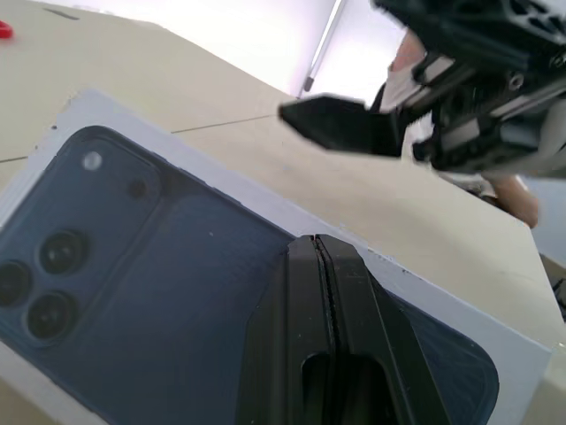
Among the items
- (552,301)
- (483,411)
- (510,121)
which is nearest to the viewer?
(483,411)

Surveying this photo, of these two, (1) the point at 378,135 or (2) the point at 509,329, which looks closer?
(2) the point at 509,329

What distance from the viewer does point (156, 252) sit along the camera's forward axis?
4.50 inches

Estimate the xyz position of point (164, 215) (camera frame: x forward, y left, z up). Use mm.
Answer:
(117, 40, 0)

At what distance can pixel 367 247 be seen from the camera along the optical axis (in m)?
0.104

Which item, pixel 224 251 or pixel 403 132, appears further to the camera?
pixel 403 132

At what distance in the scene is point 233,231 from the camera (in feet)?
0.370

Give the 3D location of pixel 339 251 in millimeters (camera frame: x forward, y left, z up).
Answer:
(82, -13, -9)

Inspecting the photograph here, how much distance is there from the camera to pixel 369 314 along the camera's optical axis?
2.51 inches

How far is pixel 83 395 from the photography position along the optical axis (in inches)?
4.03

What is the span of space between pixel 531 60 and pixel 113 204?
0.150 m

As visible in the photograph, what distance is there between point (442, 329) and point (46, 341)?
118mm

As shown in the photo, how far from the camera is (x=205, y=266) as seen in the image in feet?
0.368

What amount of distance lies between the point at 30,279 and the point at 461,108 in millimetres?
177

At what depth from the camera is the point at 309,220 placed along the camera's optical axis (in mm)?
109

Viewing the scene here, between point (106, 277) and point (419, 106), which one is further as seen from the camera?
point (419, 106)

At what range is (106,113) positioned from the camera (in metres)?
0.122

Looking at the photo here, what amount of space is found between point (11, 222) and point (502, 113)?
0.607 feet

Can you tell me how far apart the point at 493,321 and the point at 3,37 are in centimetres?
48.3

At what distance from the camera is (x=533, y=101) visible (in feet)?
0.407

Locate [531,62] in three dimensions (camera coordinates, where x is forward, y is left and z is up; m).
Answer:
(0.116, -0.083, 0.051)

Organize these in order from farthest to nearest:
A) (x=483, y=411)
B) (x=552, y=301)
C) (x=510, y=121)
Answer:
(x=552, y=301) → (x=510, y=121) → (x=483, y=411)

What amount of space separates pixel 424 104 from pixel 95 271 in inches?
6.06
